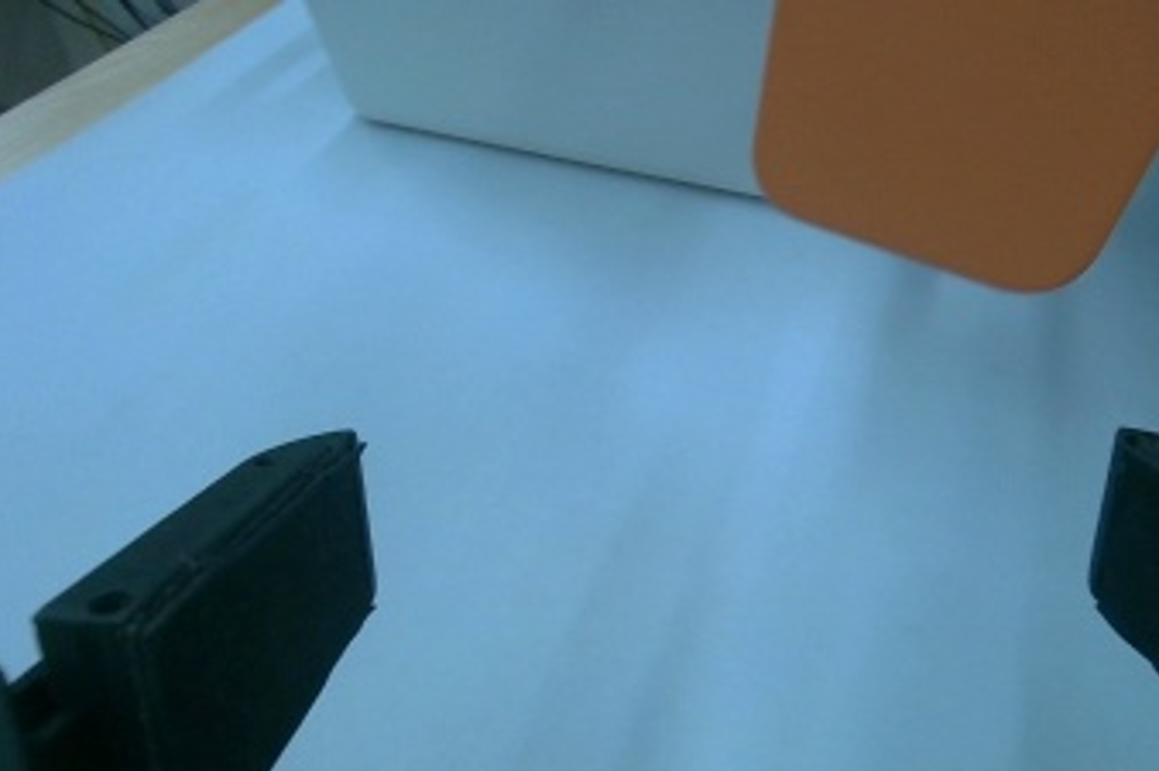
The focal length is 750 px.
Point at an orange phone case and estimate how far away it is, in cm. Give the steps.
Pixel: (968, 118)
Opposite edges: (756, 145), (1157, 145)
Apparent size = 1157 - 756 = 401 px
Real size ~ 7.5 cm
Depth = focal length * real size / apparent size = 750 * 7.5 / 401 = 14.0 cm
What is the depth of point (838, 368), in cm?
26.4
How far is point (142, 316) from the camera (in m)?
0.286
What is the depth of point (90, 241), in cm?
31.4
